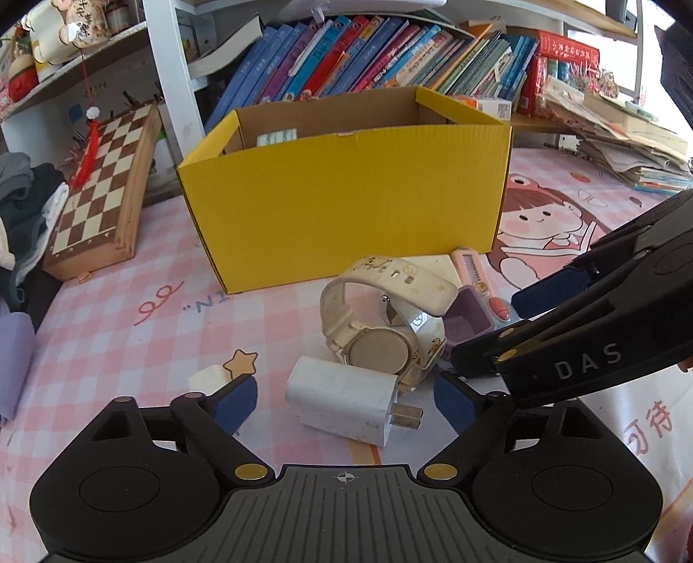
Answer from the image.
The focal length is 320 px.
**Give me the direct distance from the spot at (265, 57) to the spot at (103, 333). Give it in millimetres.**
roughly 456mm

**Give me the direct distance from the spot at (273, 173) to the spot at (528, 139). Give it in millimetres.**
roughly 560mm

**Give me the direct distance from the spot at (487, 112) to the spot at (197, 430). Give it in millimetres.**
roughly 599mm

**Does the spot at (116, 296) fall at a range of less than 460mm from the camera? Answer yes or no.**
yes

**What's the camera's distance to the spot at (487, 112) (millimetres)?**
roughly 459mm

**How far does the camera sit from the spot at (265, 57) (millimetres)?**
roughly 397mm

